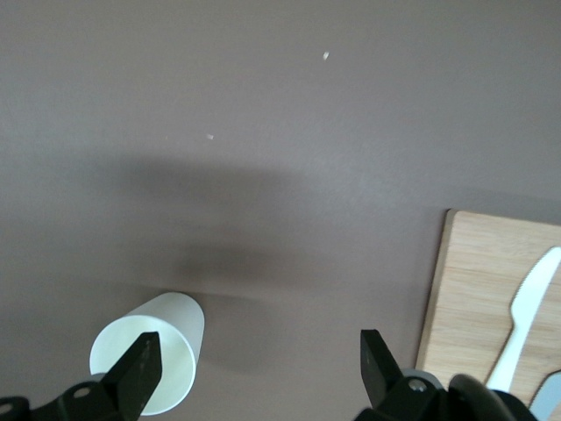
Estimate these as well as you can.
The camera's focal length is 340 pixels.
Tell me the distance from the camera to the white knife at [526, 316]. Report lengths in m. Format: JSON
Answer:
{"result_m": 0.305}
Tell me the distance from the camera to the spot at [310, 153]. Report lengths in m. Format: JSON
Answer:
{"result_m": 0.306}
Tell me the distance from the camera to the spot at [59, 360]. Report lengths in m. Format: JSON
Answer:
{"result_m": 0.320}
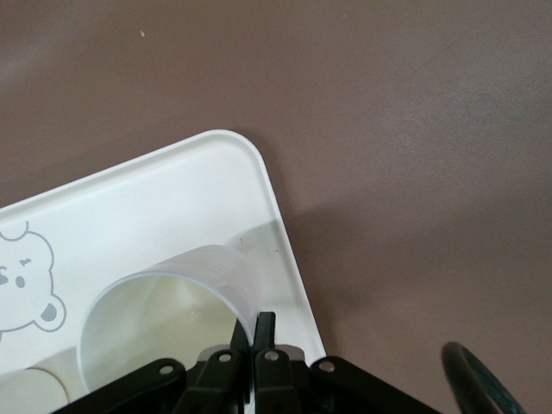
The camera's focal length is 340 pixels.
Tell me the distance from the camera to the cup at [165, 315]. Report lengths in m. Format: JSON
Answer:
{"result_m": 0.193}
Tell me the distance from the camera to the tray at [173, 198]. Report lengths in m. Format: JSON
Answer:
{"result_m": 0.242}
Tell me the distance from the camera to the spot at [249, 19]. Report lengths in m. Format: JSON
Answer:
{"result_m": 0.231}
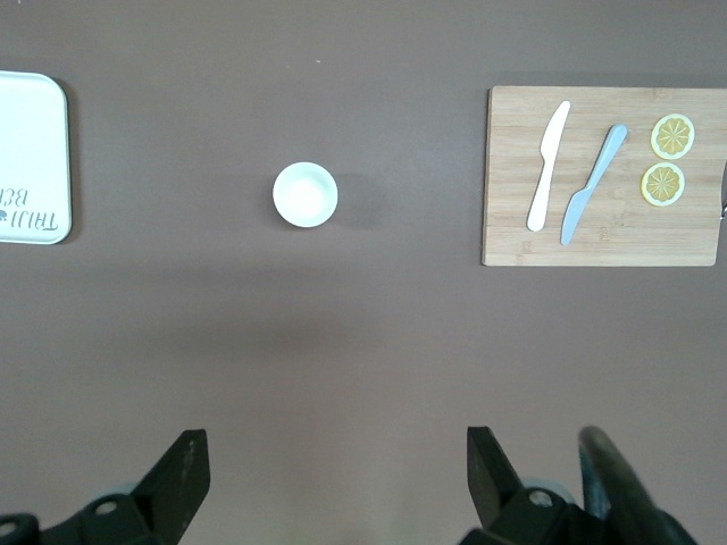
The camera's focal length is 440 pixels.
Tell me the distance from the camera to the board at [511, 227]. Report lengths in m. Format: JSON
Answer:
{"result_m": 0.598}
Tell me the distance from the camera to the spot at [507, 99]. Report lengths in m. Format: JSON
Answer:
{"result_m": 0.572}
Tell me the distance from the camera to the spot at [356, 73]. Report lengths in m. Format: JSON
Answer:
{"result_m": 0.576}
